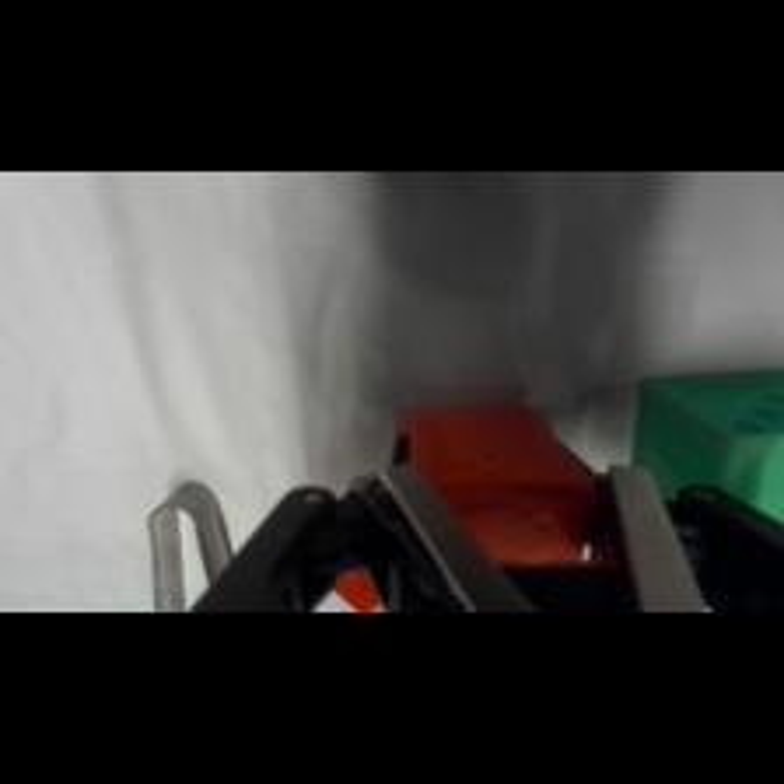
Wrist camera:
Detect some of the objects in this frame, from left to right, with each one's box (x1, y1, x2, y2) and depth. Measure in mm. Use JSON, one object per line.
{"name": "orange object", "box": [399, 410, 598, 564], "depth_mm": 121}
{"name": "green box", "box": [634, 371, 784, 525], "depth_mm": 126}

